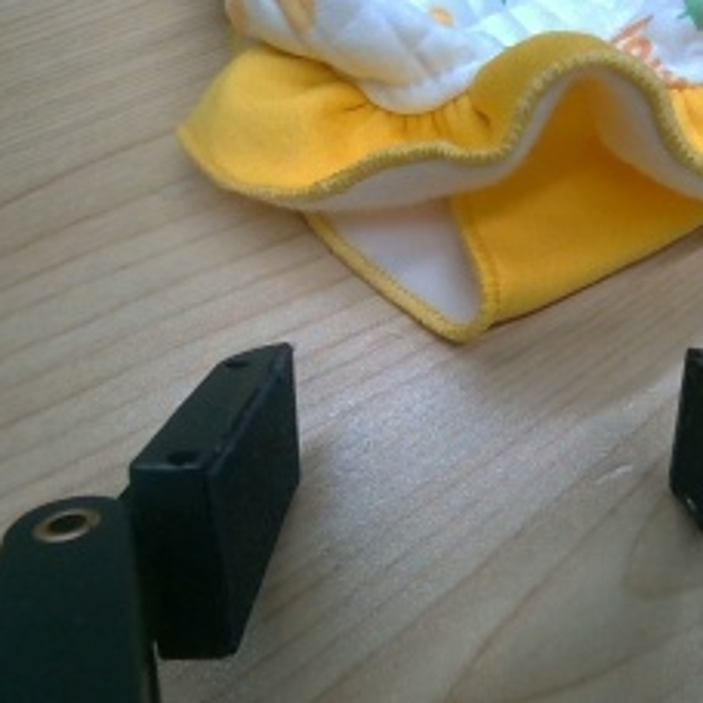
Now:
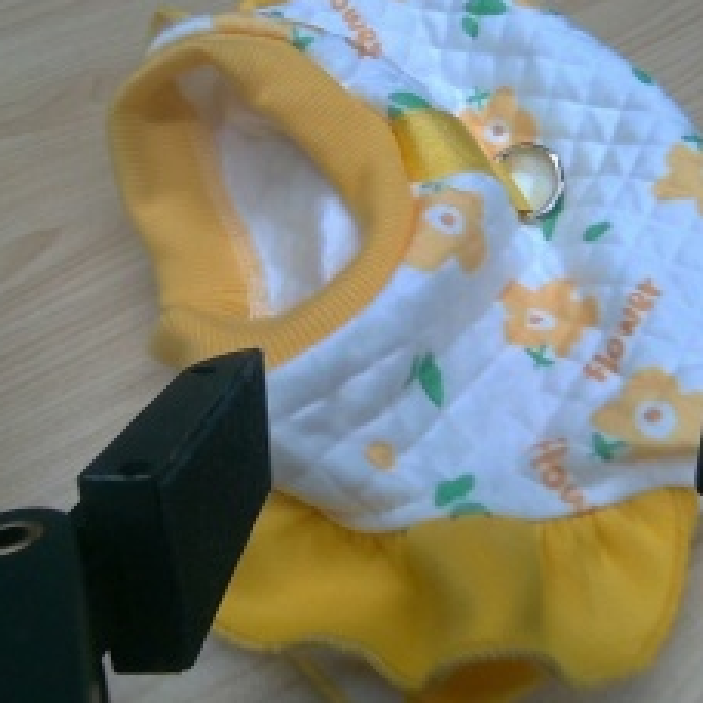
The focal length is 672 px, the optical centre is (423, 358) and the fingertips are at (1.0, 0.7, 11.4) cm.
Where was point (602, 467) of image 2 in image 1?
[692, 41]
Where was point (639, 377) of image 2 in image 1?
out of view
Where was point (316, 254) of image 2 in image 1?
out of view
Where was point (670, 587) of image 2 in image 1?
out of view
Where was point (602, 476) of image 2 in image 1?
[691, 55]
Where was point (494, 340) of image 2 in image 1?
out of view
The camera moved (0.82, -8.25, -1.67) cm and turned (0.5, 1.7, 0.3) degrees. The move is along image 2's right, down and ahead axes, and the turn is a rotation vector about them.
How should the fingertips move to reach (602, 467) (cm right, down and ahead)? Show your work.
Same point in image 1: (692, 41)
Lens distortion: small
Without the rotation = (692, 41) rotated by (-0.5, -1.7, -0.3) degrees = (666, 50)
Disparity in y = 50 - 467 = -417 px
Pixels from centre = 50 - 358 = -308 px
Depth = (focal length * move down - pixels from centre * move ahead) / disparity = (672 * (-8.25) - (-308) * (-1.67)) / (-417) = (-5544 - 514.36) / (-417) = -6058.36 / (-417) = 14.5 cm
Right of the camera = (x - centre x) * depth / focal length = (602 - 423) * 14.5 / 672 = 3.9 cm
Down from the camera = (y - centre y) * depth / focal length = (467 - 358) * 14.5 / 672 = 2.4 cm
From the fingertips = (right, down, depth) - fingertips = (3.9, 2.4, 14.5) - (1.0, 0.7, 11.4) = (2.9, 1.7, 3.1) cm
Between the fingers? no
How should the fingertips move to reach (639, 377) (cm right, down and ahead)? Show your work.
Same point in image 1: out of view, so can't triangulate
Depth ≈ 15.1 cm
Right of the camera = (x - centre x) * depth / focal length = (639 - 423) * 15.1 / 672 = 4.9 cm
Down from the camera = (y - centre y) * depth / focal length = (377 - 358) * 15.1 / 672 = 0.4 cm
From the fingertips = (right, down, depth) - fingertips = (4.9, 0.4, 15.1) - (1.0, 0.7, 11.4) = (3.9, -0.3, 3.7) cm
Between the fingers? no
